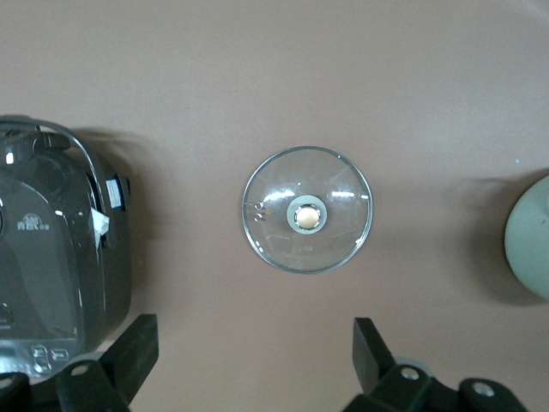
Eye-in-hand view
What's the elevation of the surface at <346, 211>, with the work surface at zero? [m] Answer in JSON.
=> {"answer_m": 0.000}
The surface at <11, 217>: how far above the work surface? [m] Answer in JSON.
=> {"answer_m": 0.191}
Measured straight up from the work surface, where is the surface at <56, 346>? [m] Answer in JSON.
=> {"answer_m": 0.182}
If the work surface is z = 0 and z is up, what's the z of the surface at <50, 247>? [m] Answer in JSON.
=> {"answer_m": 0.188}
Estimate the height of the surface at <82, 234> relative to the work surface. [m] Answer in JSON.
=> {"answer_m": 0.168}
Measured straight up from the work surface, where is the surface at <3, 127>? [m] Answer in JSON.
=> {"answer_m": 0.151}
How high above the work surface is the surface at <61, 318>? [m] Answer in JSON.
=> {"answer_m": 0.183}
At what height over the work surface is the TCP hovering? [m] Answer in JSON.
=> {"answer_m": 0.465}
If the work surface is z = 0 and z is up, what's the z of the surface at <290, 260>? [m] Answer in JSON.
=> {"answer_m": 0.000}
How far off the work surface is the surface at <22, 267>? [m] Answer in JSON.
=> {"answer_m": 0.188}
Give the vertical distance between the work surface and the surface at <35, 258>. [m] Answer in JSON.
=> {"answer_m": 0.188}
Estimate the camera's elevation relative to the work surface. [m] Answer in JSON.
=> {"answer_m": 0.618}
